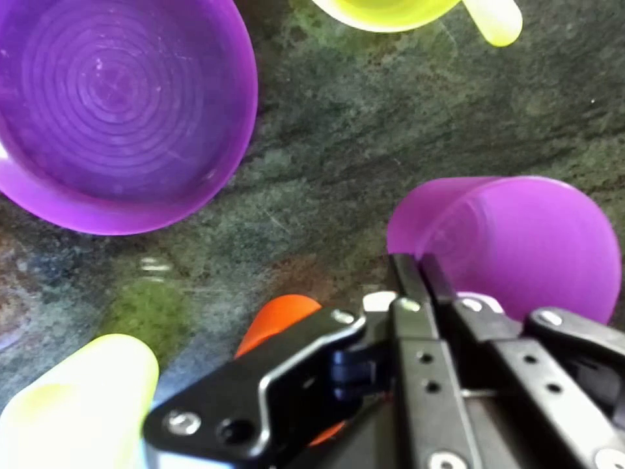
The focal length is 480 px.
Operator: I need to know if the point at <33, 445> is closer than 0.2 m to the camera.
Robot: no
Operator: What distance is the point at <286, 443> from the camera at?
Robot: approximately 0.101 m
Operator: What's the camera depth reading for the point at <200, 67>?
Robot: approximately 0.307 m
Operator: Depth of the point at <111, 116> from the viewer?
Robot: approximately 0.313 m
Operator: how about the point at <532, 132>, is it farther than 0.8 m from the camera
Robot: no
